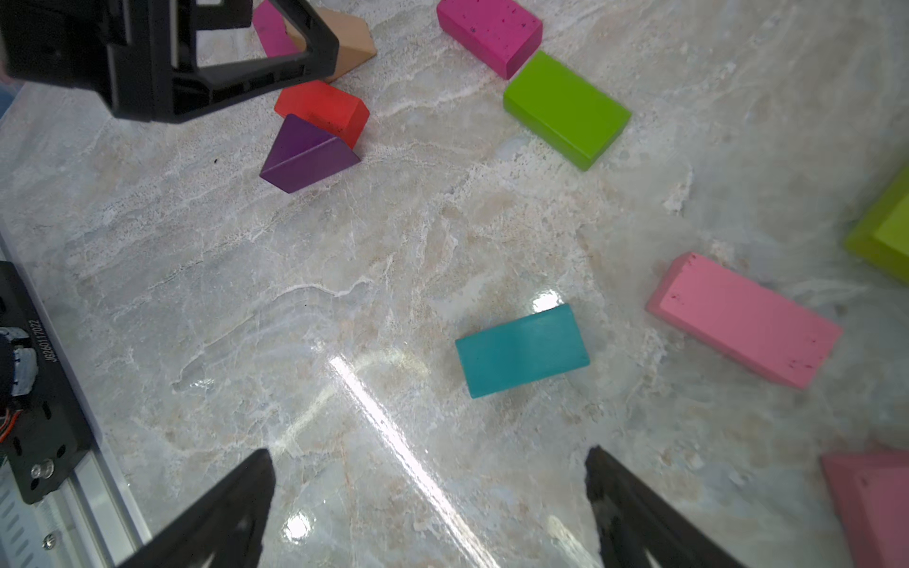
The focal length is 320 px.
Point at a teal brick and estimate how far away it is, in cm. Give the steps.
Position in the image: (521, 350)
Endpoints: (463, 371), (580, 332)
Size in the image = √((580 − 463)² + (371 − 332)²) = 123 px
True size ≈ 6.1 cm
Distance = focal length × true size ÷ size in the image = 320 × 6.1 ÷ 123 = 15.9 cm
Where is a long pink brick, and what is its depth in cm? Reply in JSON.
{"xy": [744, 320], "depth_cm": 14.1}
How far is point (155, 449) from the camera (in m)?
0.23
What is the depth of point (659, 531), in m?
0.07
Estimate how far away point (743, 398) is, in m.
0.15
